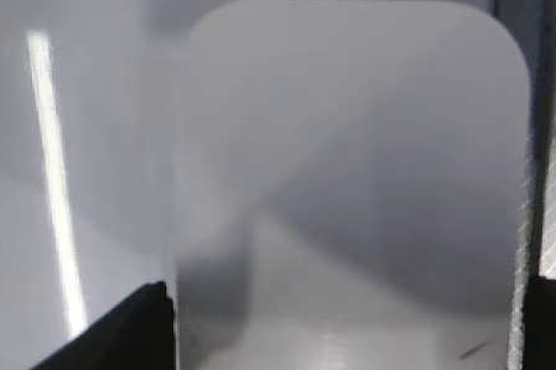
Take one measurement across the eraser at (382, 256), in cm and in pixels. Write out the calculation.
Actual size ~ 6.1 cm
Endpoints: (178, 253), (519, 259)
Size in pixels = sqrt((519 - 178)**2 + (259 - 253)**2) = 341 px
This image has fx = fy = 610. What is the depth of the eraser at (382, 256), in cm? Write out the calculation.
Distance = focal length * actual size / size in pixels = 610 * 6.1 / 341 = 10.9 cm
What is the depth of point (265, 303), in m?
0.112
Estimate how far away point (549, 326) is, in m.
0.106
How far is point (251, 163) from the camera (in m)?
0.108
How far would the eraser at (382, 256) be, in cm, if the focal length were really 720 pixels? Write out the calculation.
Distance = focal length * actual size / size in pixels = 720 * 6.1 / 341 = 12.9 cm
